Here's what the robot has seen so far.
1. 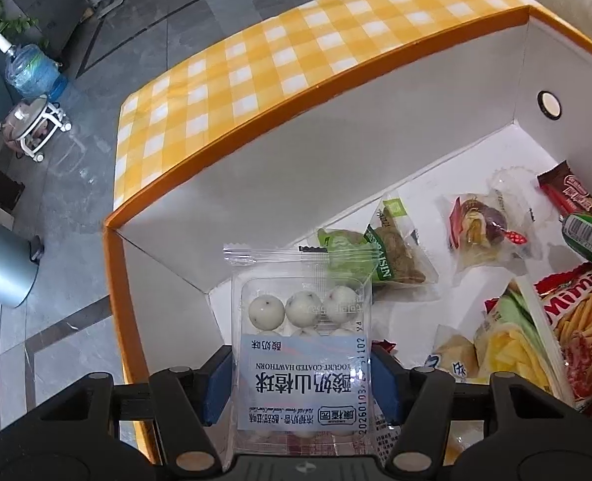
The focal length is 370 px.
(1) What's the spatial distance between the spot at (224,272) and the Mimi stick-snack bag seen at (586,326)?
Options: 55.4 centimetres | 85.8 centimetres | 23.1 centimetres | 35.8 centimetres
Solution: 23.1 centimetres
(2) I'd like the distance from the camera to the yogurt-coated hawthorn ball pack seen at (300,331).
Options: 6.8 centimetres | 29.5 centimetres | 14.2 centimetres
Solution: 14.2 centimetres
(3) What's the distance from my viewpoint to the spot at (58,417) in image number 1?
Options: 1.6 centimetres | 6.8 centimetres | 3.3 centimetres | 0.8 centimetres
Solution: 6.8 centimetres
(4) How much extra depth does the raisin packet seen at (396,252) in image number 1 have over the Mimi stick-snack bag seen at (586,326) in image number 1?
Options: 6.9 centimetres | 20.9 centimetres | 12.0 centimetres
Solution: 6.9 centimetres
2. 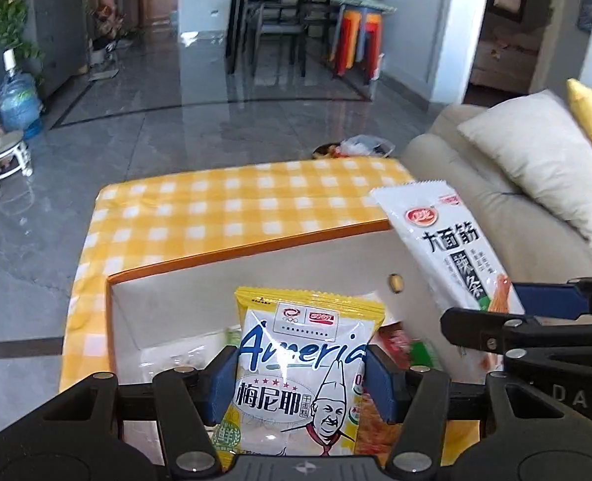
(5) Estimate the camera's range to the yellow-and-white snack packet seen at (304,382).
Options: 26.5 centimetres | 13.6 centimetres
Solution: 13.6 centimetres
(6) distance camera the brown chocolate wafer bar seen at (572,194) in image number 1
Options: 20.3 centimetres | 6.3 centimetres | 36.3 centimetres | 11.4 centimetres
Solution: 20.3 centimetres
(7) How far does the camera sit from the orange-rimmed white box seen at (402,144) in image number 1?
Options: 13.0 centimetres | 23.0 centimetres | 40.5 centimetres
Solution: 23.0 centimetres
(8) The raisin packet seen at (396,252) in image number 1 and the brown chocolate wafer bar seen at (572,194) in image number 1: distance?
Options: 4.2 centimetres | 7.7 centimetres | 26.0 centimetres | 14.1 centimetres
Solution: 14.1 centimetres
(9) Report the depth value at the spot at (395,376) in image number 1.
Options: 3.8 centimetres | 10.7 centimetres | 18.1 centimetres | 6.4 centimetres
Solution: 10.7 centimetres
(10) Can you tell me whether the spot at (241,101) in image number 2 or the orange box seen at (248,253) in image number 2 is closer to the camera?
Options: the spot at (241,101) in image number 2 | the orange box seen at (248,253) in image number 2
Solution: the orange box seen at (248,253) in image number 2
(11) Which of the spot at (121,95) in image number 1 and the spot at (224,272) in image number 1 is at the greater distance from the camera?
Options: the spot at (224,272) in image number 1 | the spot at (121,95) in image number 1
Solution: the spot at (121,95) in image number 1
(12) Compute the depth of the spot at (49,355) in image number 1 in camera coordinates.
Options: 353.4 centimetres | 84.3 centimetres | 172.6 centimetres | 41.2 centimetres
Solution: 84.3 centimetres
